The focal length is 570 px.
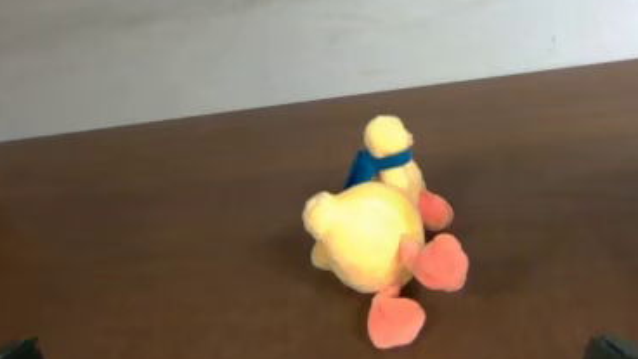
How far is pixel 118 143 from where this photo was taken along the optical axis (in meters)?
0.643

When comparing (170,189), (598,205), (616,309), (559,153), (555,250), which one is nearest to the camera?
(616,309)

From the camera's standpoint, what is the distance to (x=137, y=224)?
481 mm

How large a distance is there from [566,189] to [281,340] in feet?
0.762

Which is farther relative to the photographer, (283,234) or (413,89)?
(413,89)

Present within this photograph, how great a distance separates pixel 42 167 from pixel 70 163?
1.47 inches

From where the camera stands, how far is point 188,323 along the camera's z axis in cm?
36.4

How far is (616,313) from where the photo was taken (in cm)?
30.7

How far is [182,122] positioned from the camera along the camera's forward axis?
0.657m

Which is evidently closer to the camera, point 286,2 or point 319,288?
point 319,288

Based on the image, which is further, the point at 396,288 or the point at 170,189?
the point at 170,189

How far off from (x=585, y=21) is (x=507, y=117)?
0.482ft

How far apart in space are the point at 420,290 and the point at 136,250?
230mm

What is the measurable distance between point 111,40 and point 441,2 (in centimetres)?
36.6

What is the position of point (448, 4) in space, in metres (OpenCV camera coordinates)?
(0.132, -0.180, 0.573)

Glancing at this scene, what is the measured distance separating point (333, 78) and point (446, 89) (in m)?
0.124

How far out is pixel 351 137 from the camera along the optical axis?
0.543 meters

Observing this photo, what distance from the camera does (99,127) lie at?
2.272 feet

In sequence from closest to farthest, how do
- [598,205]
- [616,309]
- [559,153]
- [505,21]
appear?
1. [616,309]
2. [598,205]
3. [559,153]
4. [505,21]

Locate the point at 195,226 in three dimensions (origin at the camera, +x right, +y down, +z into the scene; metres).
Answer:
(-0.101, 0.038, 0.461)

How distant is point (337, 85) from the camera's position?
63.2cm

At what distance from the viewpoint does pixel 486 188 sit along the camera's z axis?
43.0cm

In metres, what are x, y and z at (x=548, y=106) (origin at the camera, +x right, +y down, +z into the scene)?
(0.215, -0.068, 0.524)
